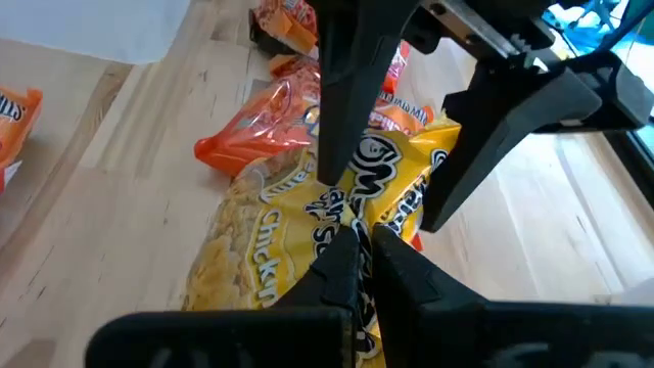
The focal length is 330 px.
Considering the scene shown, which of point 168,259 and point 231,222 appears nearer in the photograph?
point 231,222

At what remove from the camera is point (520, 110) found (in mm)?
124

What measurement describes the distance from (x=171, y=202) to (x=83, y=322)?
7.3 centimetres

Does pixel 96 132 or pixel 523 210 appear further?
pixel 523 210

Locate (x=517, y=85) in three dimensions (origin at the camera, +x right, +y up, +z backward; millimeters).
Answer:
(72, 39, -129)

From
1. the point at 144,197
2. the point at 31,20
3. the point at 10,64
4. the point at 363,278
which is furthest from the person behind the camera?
the point at 31,20

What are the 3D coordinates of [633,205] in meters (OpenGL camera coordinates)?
(0.299, -0.021, -0.328)

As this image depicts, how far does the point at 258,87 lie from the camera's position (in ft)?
0.905

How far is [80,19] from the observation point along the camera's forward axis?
0.262 m

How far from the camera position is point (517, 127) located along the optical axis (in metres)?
0.127

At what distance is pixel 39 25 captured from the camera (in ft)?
0.812

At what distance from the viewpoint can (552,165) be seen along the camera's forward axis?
32.9 centimetres

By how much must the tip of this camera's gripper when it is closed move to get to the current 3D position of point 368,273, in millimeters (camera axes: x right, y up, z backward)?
(-1, -6, 18)

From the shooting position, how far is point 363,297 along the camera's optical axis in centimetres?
9.2

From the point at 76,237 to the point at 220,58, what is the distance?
17.9cm

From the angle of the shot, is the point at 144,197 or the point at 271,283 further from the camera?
the point at 144,197

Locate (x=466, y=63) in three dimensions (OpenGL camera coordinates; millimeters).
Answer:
(160, 146, -397)

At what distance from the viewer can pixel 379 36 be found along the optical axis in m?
0.103

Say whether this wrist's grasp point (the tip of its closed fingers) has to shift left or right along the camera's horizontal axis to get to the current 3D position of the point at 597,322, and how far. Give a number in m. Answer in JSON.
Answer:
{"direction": "right", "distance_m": 0.017}

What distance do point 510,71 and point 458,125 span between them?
31 millimetres

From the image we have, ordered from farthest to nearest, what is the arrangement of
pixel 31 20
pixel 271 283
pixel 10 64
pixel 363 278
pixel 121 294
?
pixel 31 20
pixel 10 64
pixel 121 294
pixel 271 283
pixel 363 278

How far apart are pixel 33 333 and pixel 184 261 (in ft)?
0.221

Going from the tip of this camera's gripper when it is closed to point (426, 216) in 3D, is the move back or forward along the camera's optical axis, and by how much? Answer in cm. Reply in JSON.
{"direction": "forward", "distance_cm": 2.2}

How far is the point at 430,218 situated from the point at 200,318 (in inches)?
4.22

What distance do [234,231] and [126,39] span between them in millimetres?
224

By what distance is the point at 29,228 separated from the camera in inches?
6.67

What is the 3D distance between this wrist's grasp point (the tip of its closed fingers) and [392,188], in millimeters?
21
